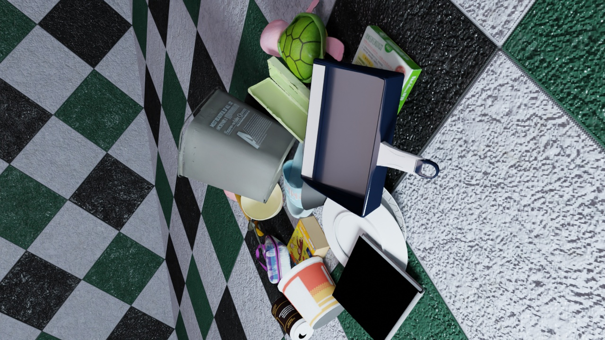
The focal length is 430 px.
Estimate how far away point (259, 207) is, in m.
1.149
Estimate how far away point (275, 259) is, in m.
1.236
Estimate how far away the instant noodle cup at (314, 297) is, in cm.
99.9
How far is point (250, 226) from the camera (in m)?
1.213
